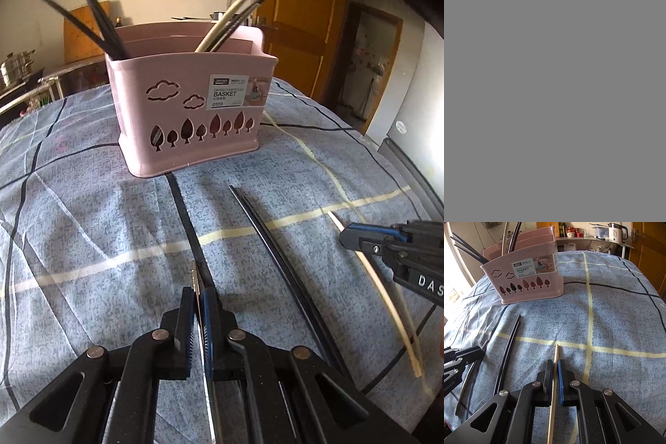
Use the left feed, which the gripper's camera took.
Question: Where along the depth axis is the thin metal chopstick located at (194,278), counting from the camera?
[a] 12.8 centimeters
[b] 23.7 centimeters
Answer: a

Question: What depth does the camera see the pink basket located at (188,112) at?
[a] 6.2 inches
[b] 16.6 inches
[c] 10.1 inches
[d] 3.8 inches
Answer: a

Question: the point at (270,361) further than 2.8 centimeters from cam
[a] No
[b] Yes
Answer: b

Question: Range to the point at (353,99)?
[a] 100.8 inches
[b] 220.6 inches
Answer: a

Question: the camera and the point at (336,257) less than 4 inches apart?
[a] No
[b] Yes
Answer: a

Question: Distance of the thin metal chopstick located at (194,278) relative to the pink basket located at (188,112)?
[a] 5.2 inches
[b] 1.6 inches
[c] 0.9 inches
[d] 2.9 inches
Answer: a

